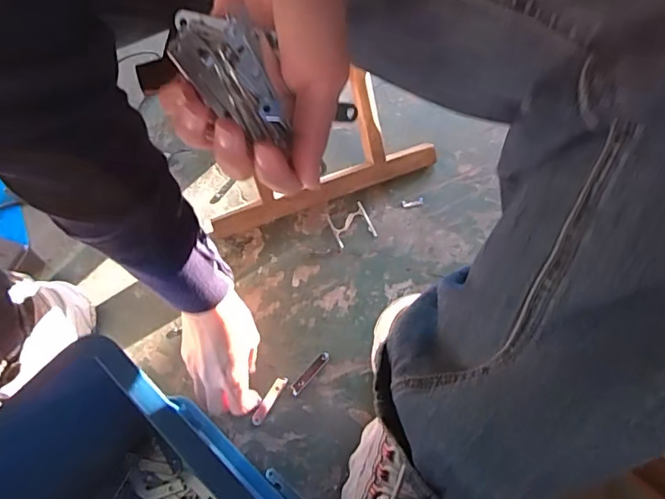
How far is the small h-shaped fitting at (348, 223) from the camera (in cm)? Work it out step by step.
Opposite edges: (358, 201), (375, 237)
Physical span ≈ 5.0 cm
Span in pixels = √((375 − 358)² + (237 − 201)²) = 40 px
Focal length ≈ 490 px
Depth = focal length × physical span / span in pixels = 490 × 5.0 / 40 = 61.2 cm
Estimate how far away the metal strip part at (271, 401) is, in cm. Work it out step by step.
Opposite edges: (285, 377), (253, 424)
Physical span ≈ 6.0 cm
Span in pixels = √((285 − 253)² + (424 − 377)²) = 57 px
Depth = focal length × physical span / span in pixels = 490 × 6.0 / 57 = 51.6 cm
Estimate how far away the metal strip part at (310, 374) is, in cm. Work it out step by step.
Opposite edges: (328, 353), (291, 394)
Physical span ≈ 5.9 cm
Span in pixels = √((328 − 291)² + (394 − 353)²) = 55 px
Depth = focal length × physical span / span in pixels = 490 × 5.9 / 55 = 52.6 cm
